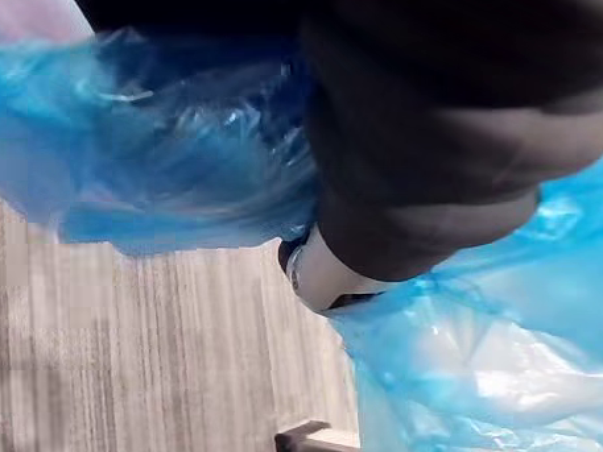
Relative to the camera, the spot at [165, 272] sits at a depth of 70.1 centimeters.
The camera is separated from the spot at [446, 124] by 6.0 centimeters.
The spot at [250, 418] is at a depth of 75.8 centimeters.
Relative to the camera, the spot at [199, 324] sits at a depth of 72.7 centimeters.
